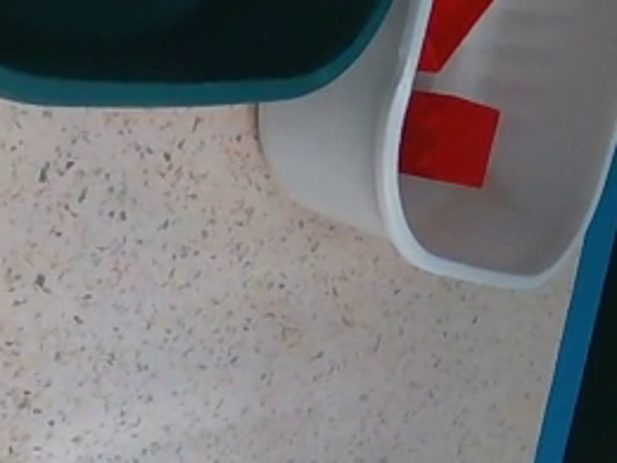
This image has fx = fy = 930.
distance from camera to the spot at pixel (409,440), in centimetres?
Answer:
46.0cm.
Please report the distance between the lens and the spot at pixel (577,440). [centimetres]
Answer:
64.2cm.
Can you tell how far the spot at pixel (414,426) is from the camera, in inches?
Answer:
18.2in.
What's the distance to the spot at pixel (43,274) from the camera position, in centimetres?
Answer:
26.4cm.
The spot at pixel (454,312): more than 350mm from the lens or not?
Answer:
Yes.
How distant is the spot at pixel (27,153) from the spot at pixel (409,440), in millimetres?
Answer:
275mm.
